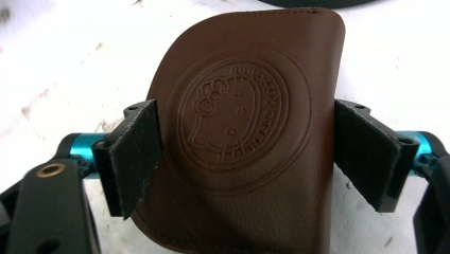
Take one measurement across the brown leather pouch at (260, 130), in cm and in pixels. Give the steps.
Physical size ~ 7.0 cm
Endpoints: (161, 123), (332, 136)
Size in pixels = sqrt((332 - 161)**2 + (136 - 123)**2) = 171 px
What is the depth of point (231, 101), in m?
0.091
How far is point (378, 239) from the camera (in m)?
0.087
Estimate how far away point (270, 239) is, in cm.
7.1
